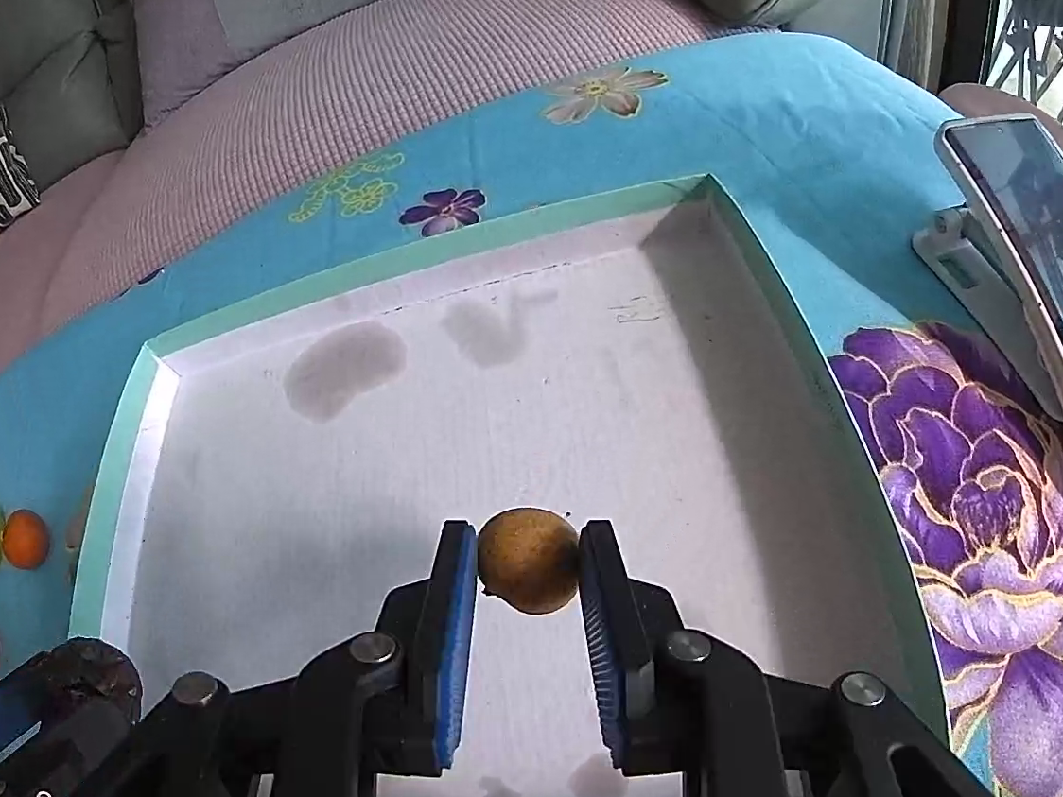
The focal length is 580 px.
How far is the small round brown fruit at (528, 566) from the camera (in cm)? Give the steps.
Physical size ≈ 2.4 cm
Edge pixels: (528, 507), (528, 613)
Size in the image = 613 - 507 = 106 px
Distance = focal length * physical size / size in the image = 580 * 2.4 / 106 = 13.1 cm
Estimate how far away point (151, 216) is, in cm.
42.2
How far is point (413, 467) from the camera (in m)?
0.21
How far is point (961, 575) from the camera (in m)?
0.14
